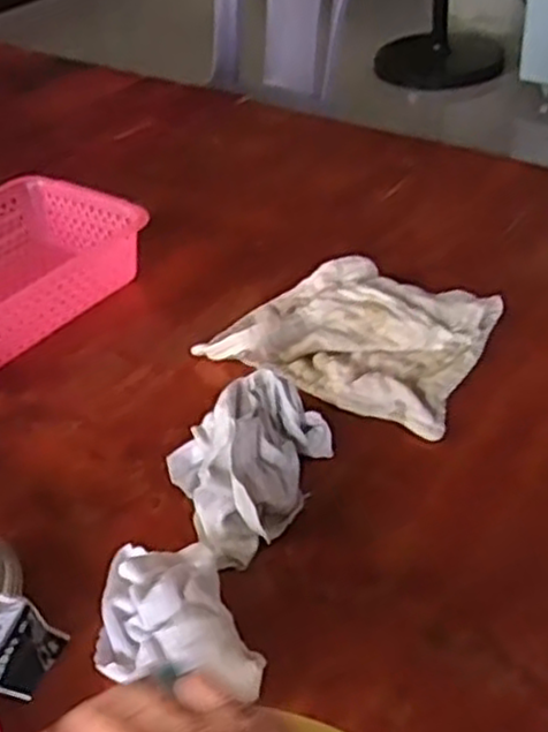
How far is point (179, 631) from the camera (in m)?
0.547
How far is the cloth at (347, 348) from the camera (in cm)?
80.2
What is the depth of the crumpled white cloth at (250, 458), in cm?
66.2
